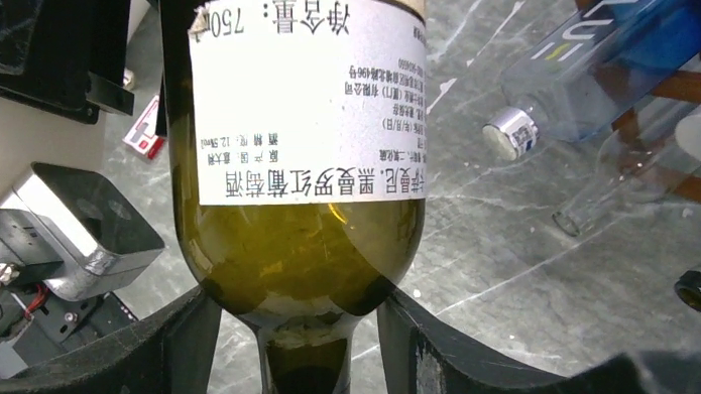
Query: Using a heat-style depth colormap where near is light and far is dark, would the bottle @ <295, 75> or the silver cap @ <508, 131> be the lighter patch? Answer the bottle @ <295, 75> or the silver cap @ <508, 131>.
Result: the bottle
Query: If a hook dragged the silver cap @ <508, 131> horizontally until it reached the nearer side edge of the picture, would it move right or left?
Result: right
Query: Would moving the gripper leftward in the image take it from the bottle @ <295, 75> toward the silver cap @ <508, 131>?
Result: no
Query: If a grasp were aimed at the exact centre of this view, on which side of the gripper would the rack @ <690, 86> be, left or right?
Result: right
